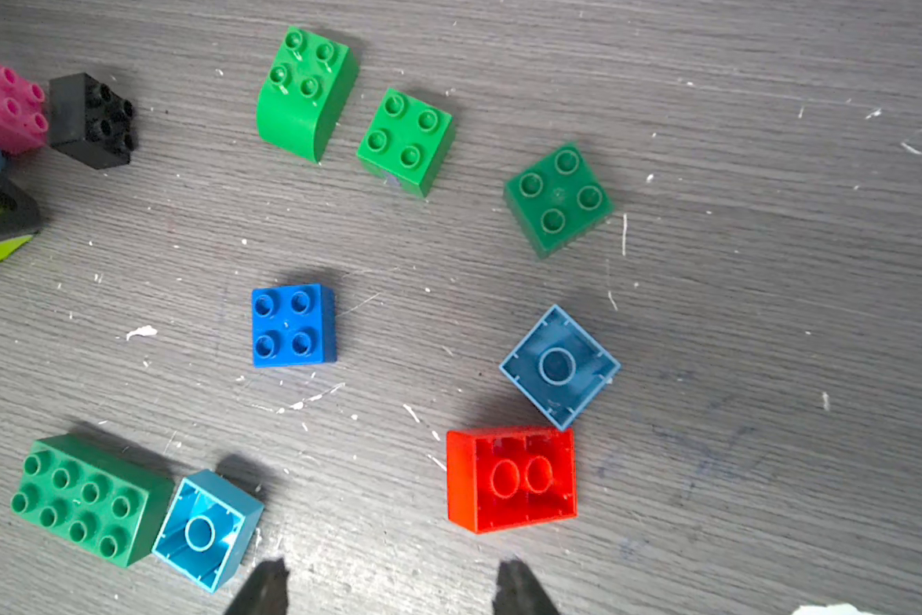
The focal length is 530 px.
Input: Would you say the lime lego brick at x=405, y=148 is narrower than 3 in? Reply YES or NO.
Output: YES
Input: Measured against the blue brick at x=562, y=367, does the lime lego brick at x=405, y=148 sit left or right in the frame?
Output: Left
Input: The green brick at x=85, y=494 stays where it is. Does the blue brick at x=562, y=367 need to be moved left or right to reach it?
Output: Left
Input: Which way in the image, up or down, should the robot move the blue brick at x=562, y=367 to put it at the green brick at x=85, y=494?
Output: Down
